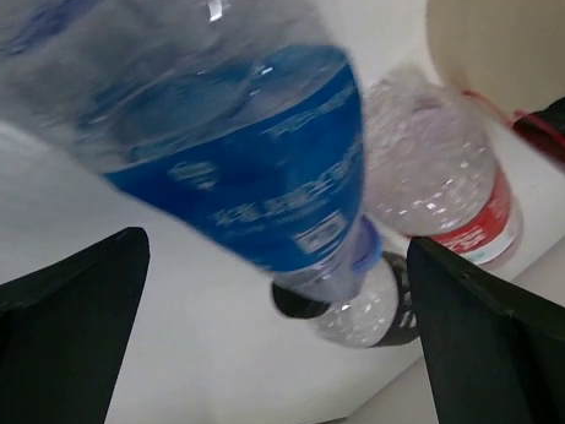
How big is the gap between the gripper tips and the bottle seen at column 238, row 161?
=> 1.6 in
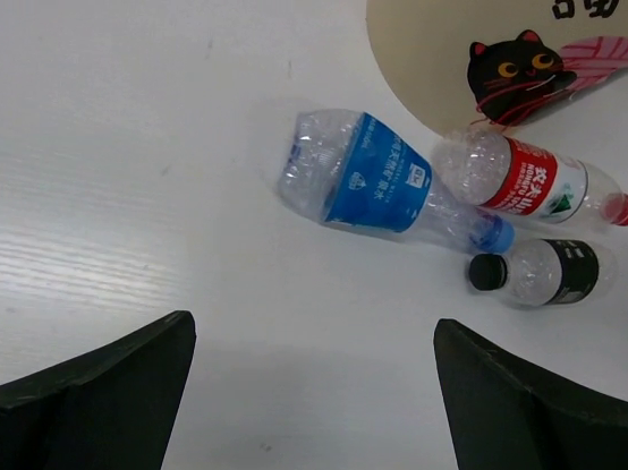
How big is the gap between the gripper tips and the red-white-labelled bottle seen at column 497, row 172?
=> 10.8 in
